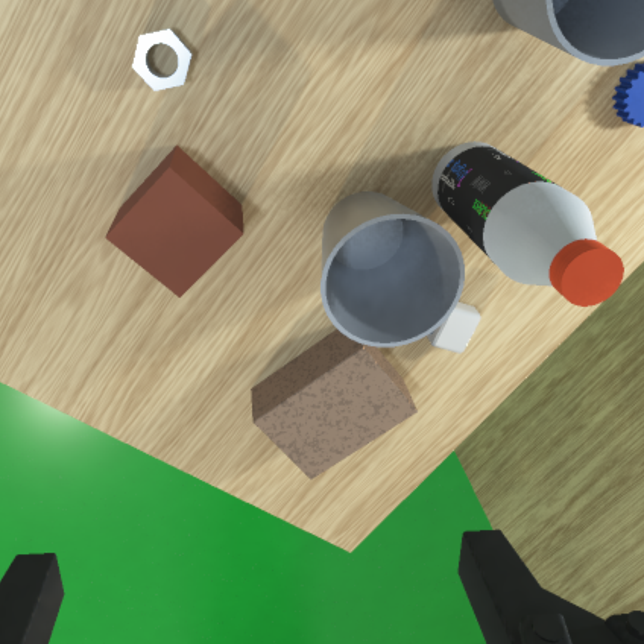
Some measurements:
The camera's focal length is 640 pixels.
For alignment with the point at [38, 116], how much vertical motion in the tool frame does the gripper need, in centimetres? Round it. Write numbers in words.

up: four centimetres

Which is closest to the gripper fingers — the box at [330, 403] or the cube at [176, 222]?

the cube

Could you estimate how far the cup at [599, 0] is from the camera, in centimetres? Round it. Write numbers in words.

thirty-eight centimetres

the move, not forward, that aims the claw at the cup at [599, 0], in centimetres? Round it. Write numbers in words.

right: twenty-one centimetres, then up: eleven centimetres

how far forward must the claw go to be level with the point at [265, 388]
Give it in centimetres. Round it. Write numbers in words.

thirty-five centimetres

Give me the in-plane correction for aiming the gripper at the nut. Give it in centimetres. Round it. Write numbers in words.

left: six centimetres, then up: seven centimetres

